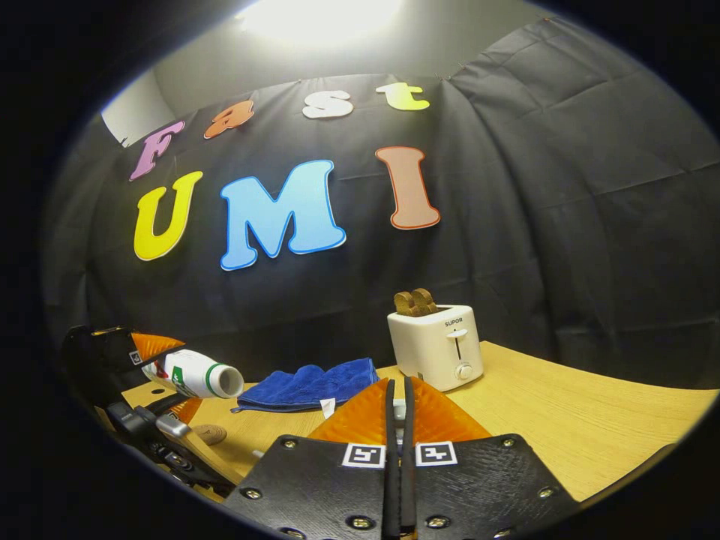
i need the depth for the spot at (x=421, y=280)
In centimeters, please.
57.3
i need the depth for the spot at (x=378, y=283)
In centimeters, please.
56.2
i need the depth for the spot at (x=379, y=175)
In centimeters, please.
61.4
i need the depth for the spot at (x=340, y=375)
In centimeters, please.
41.6
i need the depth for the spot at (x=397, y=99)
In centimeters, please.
72.0
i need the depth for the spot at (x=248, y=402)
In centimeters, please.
34.4
